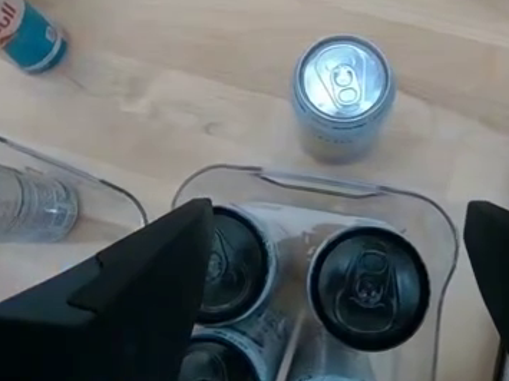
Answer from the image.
On which side should I place a label so it stays clear of the dark cans at column 367, row 274, left or right?

left

Would the dark cans at column 367, row 274 be on the left or right hand side of a person looking over the camera's shoulder?

right

Where would you grab the lone silver can at column 341, row 95, its left or right side, to pull it in toward the middle of the image?

left

Zoomed in at the top of this image and scrolling down, which of the lone silver can at column 341, row 95 or the dark cans at column 367, row 274 comes into view first?

the lone silver can

Would rotating the camera to the right push the lone silver can at column 341, row 95 further from the centre of view?

no

